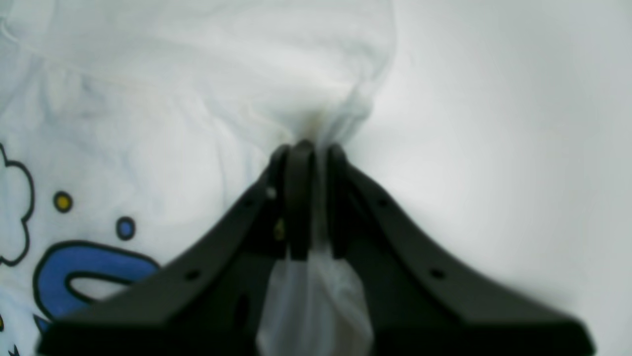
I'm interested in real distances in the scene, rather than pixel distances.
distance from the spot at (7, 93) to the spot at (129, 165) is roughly eight centimetres
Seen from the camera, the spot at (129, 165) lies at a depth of fourteen centimetres.
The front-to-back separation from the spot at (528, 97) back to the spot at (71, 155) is three centimetres.
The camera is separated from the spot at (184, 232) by fourteen centimetres.
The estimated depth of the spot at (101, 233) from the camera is fourteen centimetres.
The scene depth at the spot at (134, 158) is fourteen centimetres.
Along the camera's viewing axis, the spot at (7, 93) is fourteen centimetres out.
